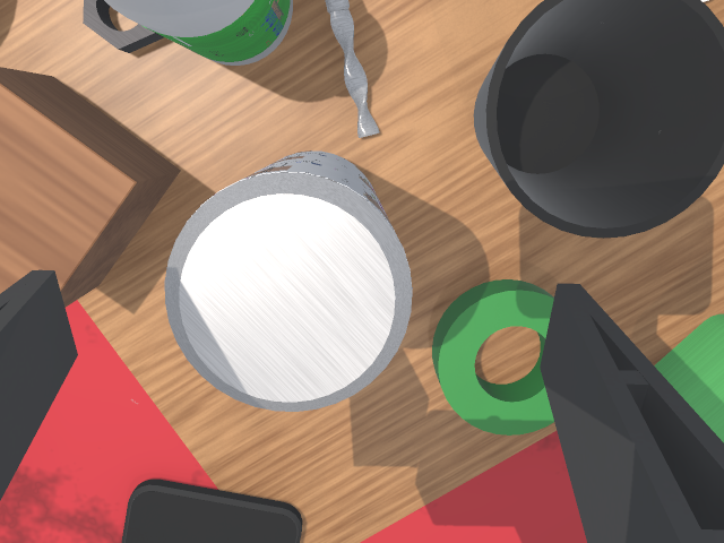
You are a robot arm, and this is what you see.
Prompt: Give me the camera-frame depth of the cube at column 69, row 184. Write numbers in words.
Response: twenty-one centimetres

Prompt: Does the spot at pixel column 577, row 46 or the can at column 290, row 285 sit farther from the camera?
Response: the spot at pixel column 577, row 46

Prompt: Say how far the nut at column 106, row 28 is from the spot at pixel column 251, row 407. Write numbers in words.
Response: sixteen centimetres

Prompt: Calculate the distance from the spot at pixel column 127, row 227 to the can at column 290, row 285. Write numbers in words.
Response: thirteen centimetres

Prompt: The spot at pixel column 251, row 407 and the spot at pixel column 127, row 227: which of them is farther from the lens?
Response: the spot at pixel column 251, row 407

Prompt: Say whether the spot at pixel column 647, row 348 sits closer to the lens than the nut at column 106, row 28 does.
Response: no

